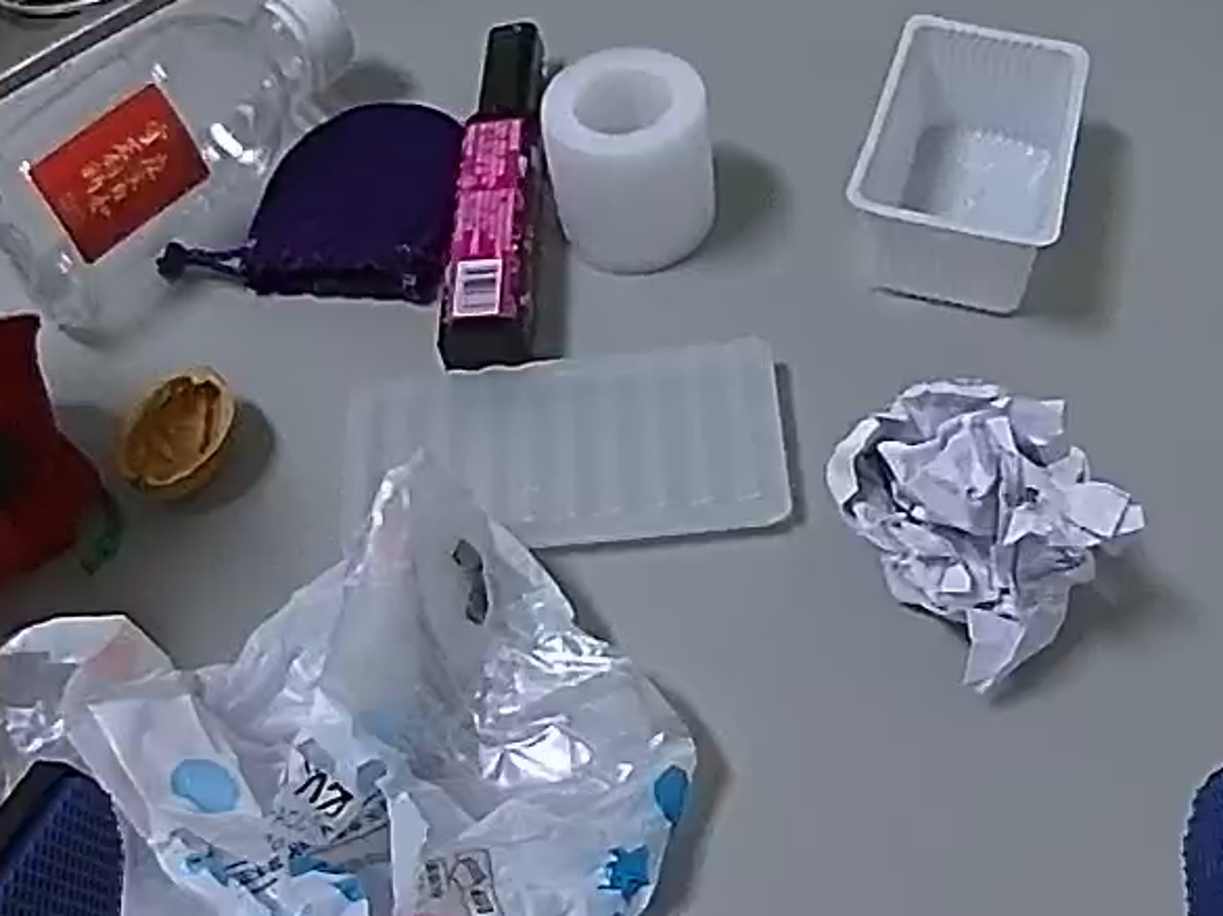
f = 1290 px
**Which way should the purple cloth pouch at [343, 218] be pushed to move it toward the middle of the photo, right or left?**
Right

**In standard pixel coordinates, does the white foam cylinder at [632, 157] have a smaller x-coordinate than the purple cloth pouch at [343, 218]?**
No

